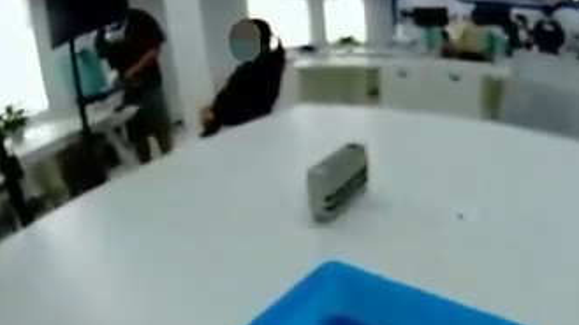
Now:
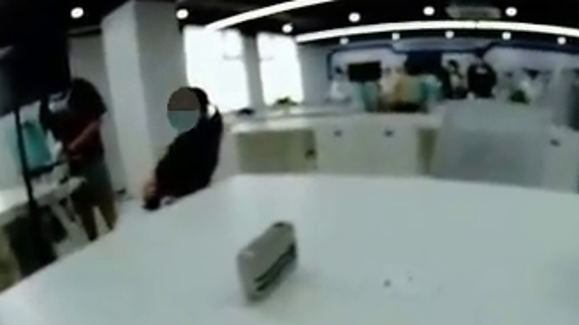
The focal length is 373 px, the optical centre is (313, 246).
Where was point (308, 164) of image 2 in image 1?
[372, 102]
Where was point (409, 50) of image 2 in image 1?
[476, 0]
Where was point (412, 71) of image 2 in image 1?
[479, 21]
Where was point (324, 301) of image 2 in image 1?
[395, 227]
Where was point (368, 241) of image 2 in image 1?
[439, 174]
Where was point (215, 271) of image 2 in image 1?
[280, 191]
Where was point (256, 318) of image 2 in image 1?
[325, 236]
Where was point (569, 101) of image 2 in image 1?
out of view
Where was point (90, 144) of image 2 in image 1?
[148, 72]
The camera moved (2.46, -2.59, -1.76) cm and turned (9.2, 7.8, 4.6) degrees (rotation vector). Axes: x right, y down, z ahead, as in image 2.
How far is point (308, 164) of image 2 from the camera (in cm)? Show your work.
Same point in image 1: (372, 102)
Lens distortion: too large to triangulate
Depth by eye ~ 383.5 cm
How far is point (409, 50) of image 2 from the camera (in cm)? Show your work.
Same point in image 1: (476, 0)
Lens distortion: too large to triangulate
Depth by eye ~ 488.1 cm
